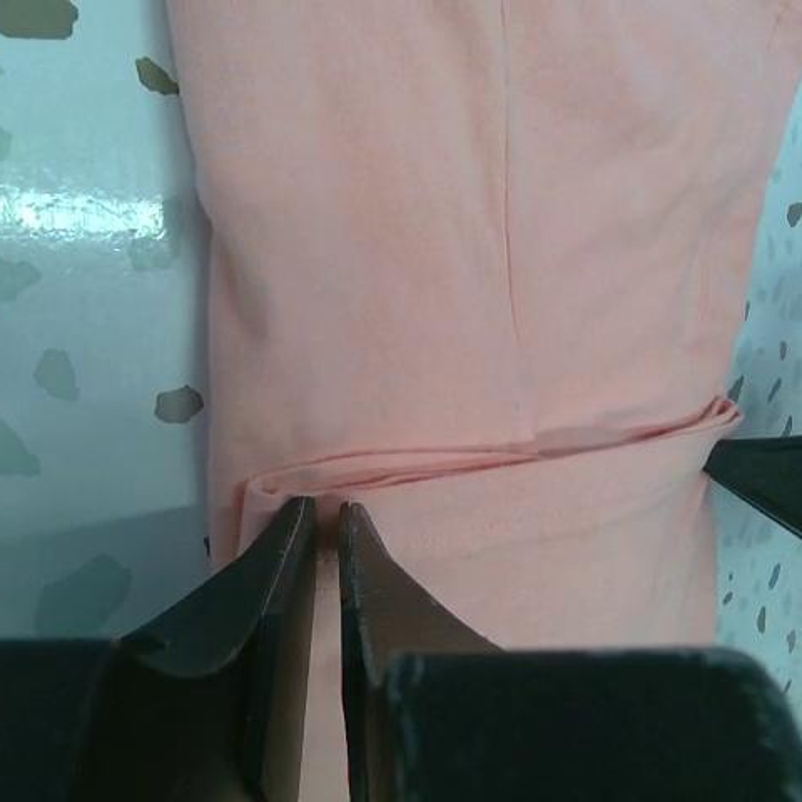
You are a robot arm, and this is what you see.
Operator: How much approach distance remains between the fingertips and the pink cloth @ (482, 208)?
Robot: Approximately 7 cm
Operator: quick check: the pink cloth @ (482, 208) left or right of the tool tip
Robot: Right
